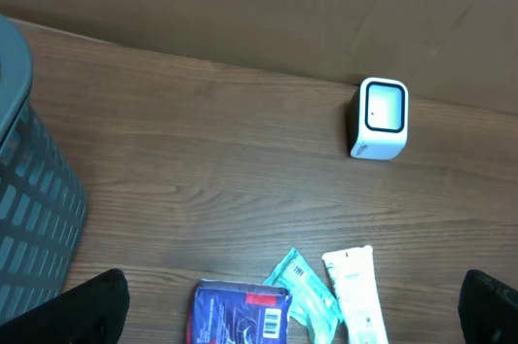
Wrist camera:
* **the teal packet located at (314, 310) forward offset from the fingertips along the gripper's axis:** 23.7 cm
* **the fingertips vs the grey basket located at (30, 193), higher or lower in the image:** lower
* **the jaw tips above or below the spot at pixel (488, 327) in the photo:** above
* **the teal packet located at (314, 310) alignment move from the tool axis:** 3.5 cm to the right, 28.5 cm down
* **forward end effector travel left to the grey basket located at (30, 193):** 17.2 cm
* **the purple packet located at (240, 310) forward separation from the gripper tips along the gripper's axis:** 19.9 cm
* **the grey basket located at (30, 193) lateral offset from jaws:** 22.9 cm to the left
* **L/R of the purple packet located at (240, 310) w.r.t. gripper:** left
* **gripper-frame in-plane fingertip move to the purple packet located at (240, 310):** 5.8 cm to the left, 24.2 cm down
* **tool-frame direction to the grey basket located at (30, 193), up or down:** down
